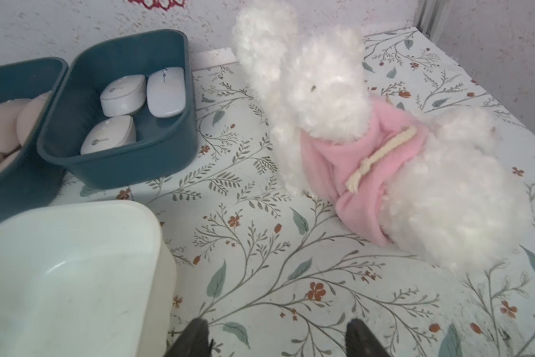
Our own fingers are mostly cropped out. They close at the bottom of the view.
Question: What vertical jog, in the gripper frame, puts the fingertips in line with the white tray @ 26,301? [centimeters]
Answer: Move 11.6 cm down.

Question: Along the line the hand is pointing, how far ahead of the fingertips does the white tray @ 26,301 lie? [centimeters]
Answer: 11.4 cm ahead.

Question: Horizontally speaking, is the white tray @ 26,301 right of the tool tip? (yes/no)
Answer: no

